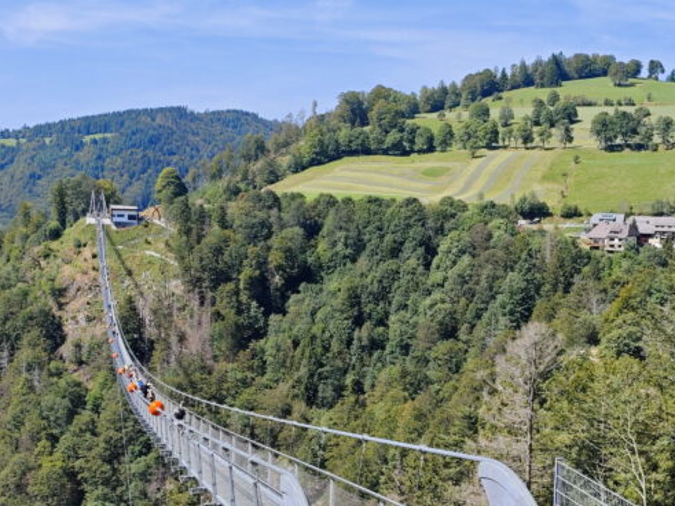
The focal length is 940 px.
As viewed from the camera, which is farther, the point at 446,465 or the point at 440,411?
the point at 440,411

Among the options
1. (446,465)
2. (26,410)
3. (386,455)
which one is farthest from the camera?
(26,410)

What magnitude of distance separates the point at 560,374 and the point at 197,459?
11.7 meters

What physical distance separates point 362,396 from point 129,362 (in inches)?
1160

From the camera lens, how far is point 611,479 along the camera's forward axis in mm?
20842

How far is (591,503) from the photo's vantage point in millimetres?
7898

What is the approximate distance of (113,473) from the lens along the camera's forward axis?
6257 cm

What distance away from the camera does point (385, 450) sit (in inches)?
1709

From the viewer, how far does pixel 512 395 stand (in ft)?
83.5

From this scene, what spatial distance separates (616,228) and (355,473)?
126 ft

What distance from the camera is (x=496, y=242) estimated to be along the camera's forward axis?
74352 mm

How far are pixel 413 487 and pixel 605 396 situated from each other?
13.0 m

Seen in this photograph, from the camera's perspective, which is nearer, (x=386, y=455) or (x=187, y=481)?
(x=187, y=481)

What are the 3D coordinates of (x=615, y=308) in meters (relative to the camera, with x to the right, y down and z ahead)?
(14.21, 2.82, 47.12)

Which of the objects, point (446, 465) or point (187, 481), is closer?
point (187, 481)

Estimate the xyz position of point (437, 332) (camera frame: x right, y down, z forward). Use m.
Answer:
(7.38, 5.81, 68.56)

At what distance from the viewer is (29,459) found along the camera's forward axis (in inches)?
2573

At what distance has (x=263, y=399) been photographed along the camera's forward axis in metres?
71.3

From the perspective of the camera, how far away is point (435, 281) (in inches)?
2998

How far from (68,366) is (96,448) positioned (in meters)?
14.2

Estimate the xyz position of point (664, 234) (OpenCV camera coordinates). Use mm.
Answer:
(23422, -1370, 66063)

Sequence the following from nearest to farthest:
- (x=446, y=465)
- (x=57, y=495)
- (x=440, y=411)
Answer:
(x=446, y=465) → (x=440, y=411) → (x=57, y=495)

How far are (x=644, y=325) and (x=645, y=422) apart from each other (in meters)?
5.80
